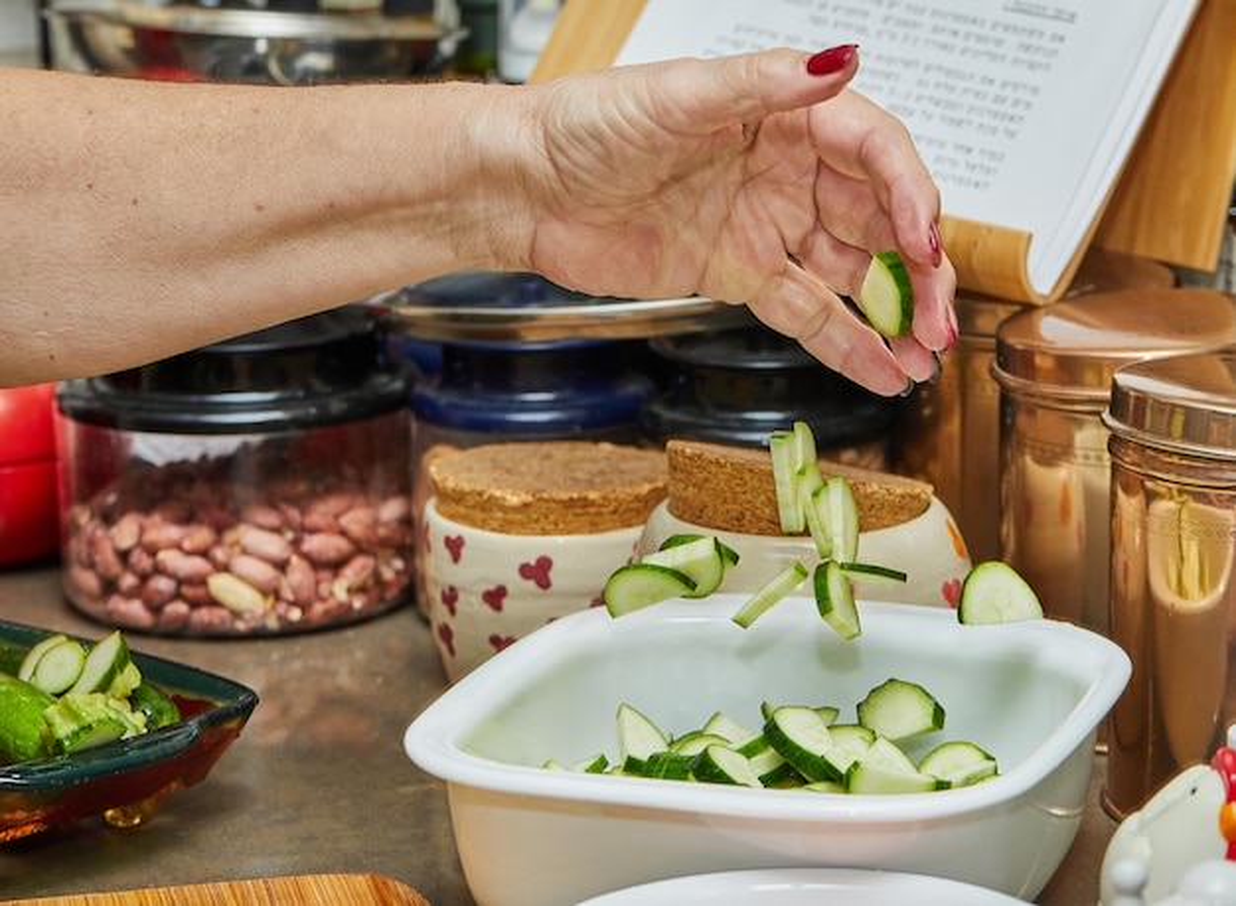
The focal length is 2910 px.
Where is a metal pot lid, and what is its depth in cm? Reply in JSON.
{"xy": [540, 310], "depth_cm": 136.6}
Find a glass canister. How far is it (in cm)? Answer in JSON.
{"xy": [239, 484], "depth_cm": 138.5}
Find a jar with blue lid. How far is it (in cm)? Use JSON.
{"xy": [514, 376], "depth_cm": 138.0}
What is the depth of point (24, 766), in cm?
112.1
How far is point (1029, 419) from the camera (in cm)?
122.9
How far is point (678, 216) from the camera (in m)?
1.182
